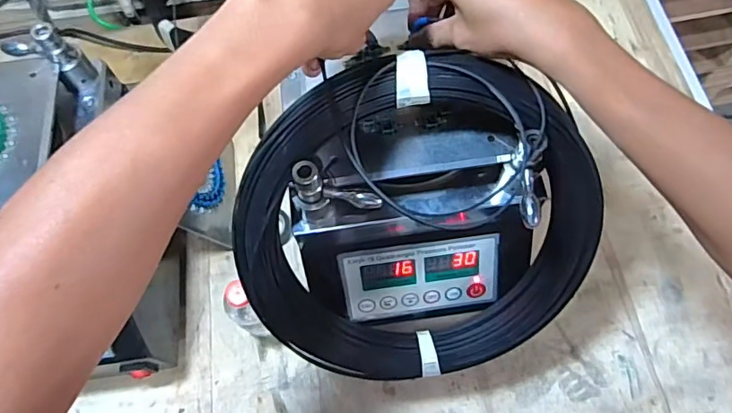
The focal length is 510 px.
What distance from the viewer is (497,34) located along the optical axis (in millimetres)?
355

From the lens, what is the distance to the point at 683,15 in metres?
1.281

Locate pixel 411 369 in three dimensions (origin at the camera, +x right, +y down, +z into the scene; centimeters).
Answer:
(4.4, 15.9, 49.9)

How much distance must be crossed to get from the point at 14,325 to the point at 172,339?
0.472 metres

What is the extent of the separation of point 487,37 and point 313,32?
13.7 cm

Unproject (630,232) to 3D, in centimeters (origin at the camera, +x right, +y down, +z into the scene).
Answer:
(34.1, 3.3, 65.9)

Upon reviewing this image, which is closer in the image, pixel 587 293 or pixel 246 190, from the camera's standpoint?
pixel 246 190

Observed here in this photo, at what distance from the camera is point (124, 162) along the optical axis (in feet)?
0.739

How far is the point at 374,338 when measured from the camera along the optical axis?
504mm

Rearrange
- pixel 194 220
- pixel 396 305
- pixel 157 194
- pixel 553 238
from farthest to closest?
1. pixel 194 220
2. pixel 396 305
3. pixel 553 238
4. pixel 157 194

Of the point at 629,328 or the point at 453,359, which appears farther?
the point at 629,328

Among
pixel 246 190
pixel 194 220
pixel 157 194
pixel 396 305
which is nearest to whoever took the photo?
pixel 157 194

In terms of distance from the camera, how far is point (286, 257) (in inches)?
18.69

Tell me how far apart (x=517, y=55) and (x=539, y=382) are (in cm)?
40.8

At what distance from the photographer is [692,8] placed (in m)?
1.256

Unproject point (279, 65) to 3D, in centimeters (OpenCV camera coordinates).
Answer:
(-4.7, -7.7, 27.9)

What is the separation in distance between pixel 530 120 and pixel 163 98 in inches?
10.19

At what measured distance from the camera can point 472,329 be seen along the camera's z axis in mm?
499

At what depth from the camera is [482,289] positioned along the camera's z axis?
515 mm

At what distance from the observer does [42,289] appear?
199 millimetres

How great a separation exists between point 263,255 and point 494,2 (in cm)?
26.2

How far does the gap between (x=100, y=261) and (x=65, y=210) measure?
0.025 meters
